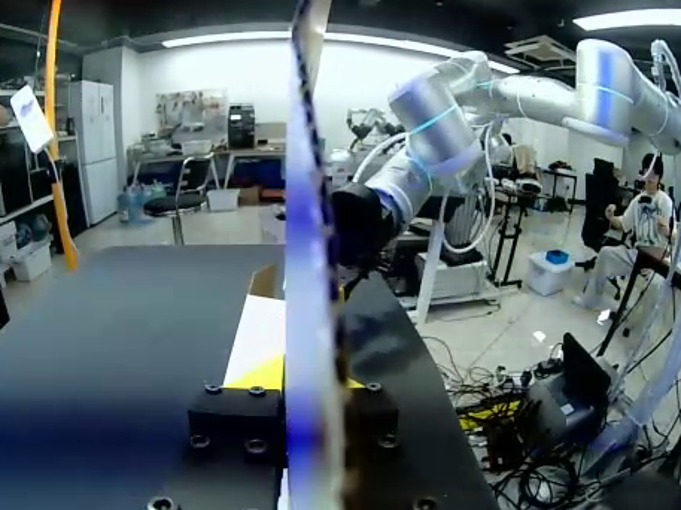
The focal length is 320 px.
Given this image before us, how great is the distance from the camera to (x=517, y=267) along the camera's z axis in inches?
104.95

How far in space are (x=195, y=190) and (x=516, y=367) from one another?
193.0 cm

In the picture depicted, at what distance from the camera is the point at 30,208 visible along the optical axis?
1853mm

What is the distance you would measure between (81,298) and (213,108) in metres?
4.63

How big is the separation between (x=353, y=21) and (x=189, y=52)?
8.500 feet

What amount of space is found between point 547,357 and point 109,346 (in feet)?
6.36

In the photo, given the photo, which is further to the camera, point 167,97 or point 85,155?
point 167,97

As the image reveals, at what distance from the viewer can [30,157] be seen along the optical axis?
2014 millimetres

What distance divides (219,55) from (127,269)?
4.76 meters

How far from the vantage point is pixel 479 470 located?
0.22 m

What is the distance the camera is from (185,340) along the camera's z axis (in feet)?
1.22

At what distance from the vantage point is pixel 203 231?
3.06m

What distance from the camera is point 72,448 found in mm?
177

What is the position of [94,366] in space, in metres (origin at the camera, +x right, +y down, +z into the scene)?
(-0.302, 0.146, 0.289)

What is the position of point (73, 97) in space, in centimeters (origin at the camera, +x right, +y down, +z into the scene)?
(-314.0, -192.2, 240.9)

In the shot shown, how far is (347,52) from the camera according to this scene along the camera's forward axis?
13.957 feet

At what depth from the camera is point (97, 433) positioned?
0.674 ft

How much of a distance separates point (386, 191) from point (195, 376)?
35.7 centimetres

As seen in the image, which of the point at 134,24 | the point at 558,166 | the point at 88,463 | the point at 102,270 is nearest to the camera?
the point at 88,463

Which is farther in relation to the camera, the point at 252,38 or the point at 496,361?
the point at 252,38

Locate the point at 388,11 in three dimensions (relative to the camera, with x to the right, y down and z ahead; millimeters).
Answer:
(887, -3681, 3728)

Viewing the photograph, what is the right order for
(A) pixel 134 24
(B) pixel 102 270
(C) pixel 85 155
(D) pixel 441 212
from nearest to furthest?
1. (B) pixel 102 270
2. (D) pixel 441 212
3. (C) pixel 85 155
4. (A) pixel 134 24

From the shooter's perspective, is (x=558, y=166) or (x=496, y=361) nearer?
(x=496, y=361)
